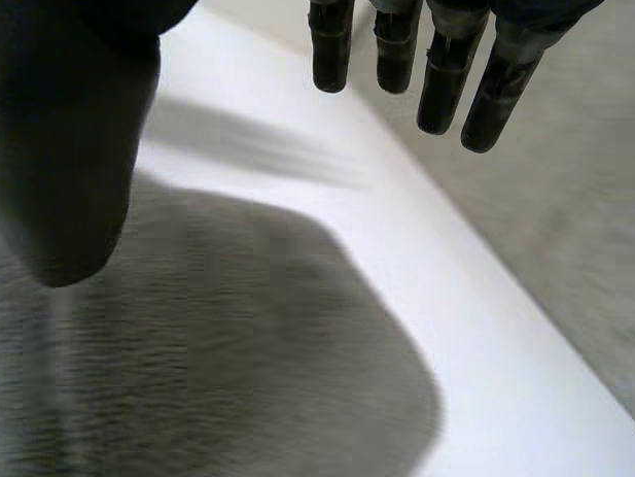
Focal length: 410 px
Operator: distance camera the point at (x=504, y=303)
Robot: 56.4 centimetres
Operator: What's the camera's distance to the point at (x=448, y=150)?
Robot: 75.7 centimetres
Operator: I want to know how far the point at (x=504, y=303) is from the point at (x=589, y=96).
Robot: 33.9 centimetres
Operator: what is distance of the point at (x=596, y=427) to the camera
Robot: 47.2 centimetres
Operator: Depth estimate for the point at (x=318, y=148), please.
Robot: 54.7 centimetres
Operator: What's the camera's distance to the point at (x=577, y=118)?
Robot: 61.1 centimetres
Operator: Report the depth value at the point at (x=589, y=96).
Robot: 60.1 centimetres
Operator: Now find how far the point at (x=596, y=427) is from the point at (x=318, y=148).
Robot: 47.6 centimetres
